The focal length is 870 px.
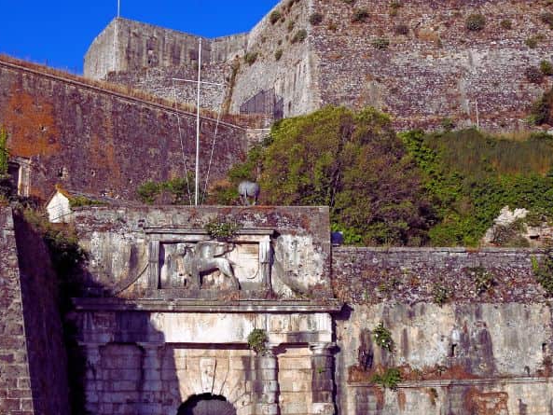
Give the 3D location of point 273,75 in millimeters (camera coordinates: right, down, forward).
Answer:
(-134, -6304, 41179)

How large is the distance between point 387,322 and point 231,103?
1059 inches

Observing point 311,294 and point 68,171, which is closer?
point 311,294

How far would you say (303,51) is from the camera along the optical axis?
38.9 m

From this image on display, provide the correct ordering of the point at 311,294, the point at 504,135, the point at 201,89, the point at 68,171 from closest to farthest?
the point at 311,294
the point at 68,171
the point at 504,135
the point at 201,89

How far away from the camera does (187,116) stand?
112 ft

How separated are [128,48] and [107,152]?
22.6m

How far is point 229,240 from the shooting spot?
62.5 feet

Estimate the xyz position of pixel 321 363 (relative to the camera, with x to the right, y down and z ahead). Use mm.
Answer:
(952, 3319, 18640)

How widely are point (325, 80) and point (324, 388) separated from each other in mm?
21224

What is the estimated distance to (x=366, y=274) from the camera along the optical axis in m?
19.5

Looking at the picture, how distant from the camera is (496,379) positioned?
19.3m

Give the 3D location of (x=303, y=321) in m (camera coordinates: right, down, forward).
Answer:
(0.58, 2.44, 18.70)

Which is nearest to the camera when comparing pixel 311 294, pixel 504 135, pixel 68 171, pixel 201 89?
pixel 311 294

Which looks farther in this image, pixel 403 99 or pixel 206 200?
pixel 403 99

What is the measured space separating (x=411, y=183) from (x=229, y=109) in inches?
718

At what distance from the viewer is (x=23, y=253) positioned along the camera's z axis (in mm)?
14976

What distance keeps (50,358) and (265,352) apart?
4677 mm

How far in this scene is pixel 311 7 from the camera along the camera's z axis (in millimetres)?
39966

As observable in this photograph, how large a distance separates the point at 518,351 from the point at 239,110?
85.0 feet

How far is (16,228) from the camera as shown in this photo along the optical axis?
579 inches

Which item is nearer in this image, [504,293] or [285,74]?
[504,293]

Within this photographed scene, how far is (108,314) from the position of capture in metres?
18.3
